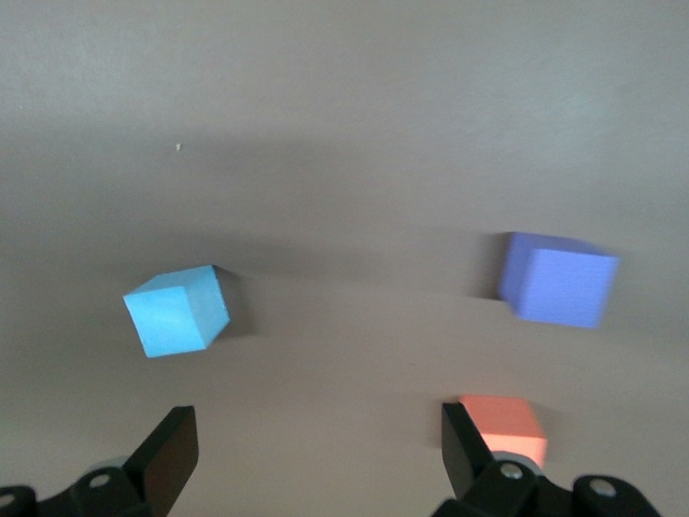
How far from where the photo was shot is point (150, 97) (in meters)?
0.361

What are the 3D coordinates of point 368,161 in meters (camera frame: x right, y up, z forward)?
(0.019, 0.086, 0.363)

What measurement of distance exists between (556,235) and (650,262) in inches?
3.46

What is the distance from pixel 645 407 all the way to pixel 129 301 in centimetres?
49.8

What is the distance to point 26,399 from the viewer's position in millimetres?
473

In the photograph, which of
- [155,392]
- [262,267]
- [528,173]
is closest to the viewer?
[528,173]

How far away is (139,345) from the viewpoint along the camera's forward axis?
0.443 m

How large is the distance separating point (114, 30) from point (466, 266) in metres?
0.366

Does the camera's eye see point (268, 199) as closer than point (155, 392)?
Yes

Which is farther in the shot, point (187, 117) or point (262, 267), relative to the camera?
point (262, 267)

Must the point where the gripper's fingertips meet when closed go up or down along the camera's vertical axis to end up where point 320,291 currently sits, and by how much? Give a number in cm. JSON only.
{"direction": "up", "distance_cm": 3.0}

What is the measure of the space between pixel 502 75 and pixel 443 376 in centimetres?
28.2

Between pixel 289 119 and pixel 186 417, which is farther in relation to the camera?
pixel 289 119

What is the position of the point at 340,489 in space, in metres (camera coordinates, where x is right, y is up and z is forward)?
(-0.008, -0.265, 0.478)

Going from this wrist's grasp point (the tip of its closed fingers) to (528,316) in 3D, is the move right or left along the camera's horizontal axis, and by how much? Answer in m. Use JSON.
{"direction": "right", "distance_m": 0.155}

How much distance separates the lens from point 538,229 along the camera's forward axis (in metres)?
0.367

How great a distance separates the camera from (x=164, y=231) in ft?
1.313

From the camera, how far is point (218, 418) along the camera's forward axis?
0.463m

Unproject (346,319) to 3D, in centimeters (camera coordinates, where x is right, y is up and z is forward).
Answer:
(-0.1, -5.8, 41.2)

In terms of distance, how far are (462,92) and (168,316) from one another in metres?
0.308

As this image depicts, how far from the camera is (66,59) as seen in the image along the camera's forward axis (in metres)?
0.356

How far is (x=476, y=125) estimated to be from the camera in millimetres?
346

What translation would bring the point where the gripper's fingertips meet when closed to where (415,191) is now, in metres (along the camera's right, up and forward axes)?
(0.070, 0.120, 0.203)

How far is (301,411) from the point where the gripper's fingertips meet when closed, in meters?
0.307

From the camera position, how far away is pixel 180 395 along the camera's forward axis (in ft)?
1.504

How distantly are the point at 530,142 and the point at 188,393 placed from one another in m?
0.423

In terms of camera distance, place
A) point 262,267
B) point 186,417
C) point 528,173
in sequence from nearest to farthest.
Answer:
point 186,417, point 528,173, point 262,267
